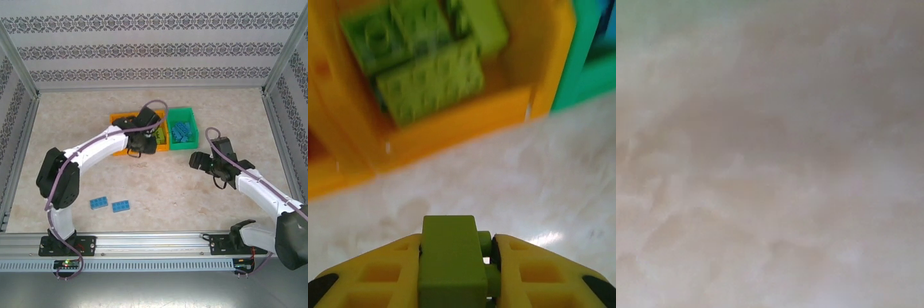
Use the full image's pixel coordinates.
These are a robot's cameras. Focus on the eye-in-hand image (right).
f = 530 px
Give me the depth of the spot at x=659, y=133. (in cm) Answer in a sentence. The spot at x=659, y=133 lies at roughly 19 centimeters from the camera.
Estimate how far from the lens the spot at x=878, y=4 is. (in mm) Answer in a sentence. From where the picture was taken, the spot at x=878, y=4 is about 164 millimeters away.
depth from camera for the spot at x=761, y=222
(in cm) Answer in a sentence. The camera is separated from the spot at x=761, y=222 by 18 centimeters.
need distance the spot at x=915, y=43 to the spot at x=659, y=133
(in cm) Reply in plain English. Straight-line distance, the spot at x=915, y=43 to the spot at x=659, y=133: 9 centimeters.
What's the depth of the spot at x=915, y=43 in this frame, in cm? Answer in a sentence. The estimated depth of the spot at x=915, y=43 from the camera is 16 centimeters.
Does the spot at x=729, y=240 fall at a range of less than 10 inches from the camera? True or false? true
